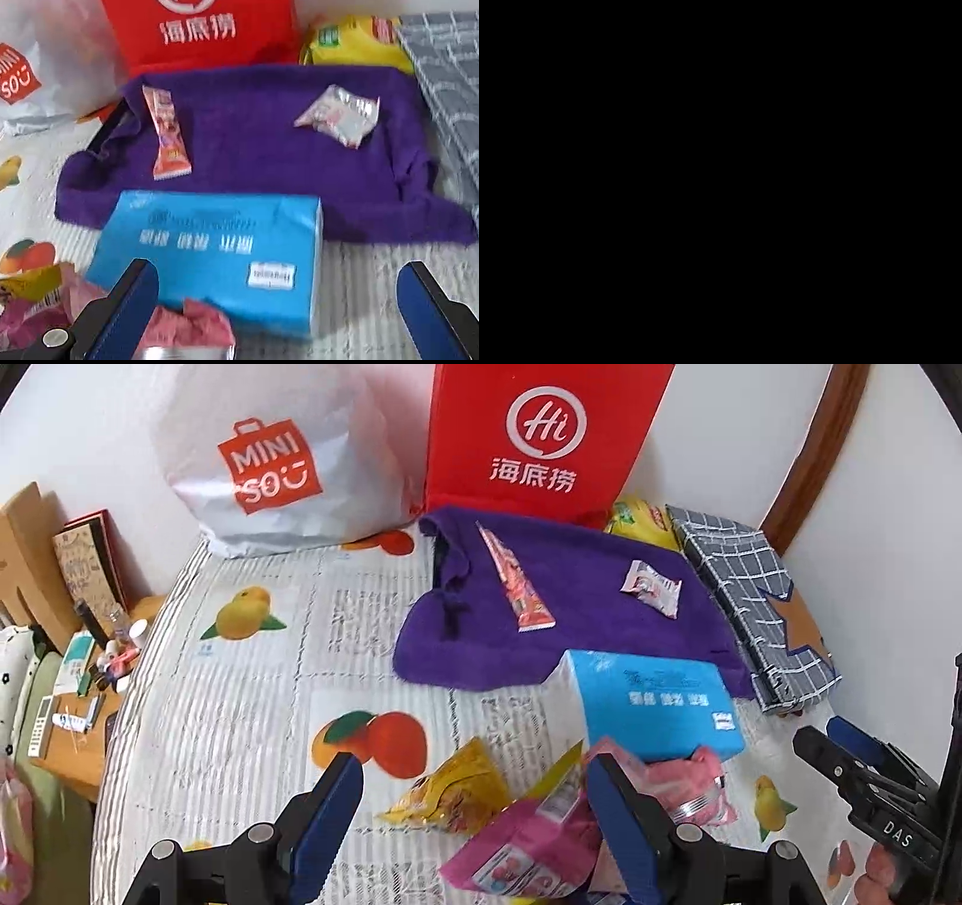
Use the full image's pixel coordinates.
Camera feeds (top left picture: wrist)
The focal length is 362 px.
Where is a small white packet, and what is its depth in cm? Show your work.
Position in the image: (342, 115)
Endpoints: (313, 103), (374, 127)
Size in the image = √((374 - 313)² + (127 - 103)²) = 66 px
Physical size ≈ 6.8 cm
Distance = focal length × physical size / size in the image = 362 × 6.8 / 66 = 37.3 cm
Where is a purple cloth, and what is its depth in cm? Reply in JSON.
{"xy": [264, 151], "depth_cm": 35.7}
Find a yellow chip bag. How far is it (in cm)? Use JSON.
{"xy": [352, 41], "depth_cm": 41.8}
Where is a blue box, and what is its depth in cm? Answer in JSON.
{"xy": [212, 256], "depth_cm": 21.2}
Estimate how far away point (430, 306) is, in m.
0.086
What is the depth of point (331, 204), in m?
0.256
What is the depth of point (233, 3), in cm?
36.7
